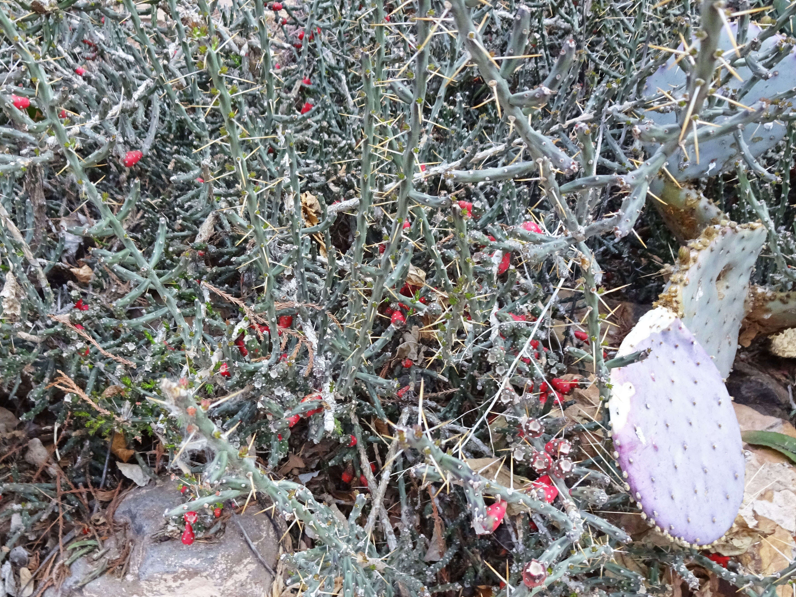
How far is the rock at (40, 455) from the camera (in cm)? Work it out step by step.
Opposite edges: (27, 446), (60, 469)
True size ≈ 3.5 cm
Size in pixels = √((60 - 27)² + (469 - 446)²) = 40 px
Focal length ≈ 840 px
Depth = focal length × true size / size in pixels = 840 × 3.5 / 40 = 73.5 cm
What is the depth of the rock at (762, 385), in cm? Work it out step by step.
Opposite edges: (726, 379), (791, 408)
True size ≈ 6.4 cm
Size in pixels = √((791 - 726)² + (408 - 379)²) = 71 px
Depth = focal length × true size / size in pixels = 840 × 6.4 / 71 = 75.7 cm
